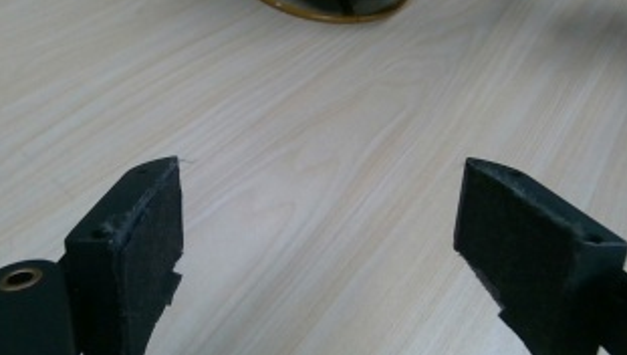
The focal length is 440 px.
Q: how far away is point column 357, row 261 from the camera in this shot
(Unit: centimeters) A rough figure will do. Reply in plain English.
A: Maybe 23 centimetres.
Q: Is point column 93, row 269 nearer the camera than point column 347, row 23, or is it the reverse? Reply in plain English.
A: Point column 93, row 269 is in front.
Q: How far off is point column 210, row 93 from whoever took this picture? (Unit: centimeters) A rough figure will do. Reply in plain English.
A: About 28 centimetres from the camera.
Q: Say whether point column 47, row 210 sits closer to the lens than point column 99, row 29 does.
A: Yes.
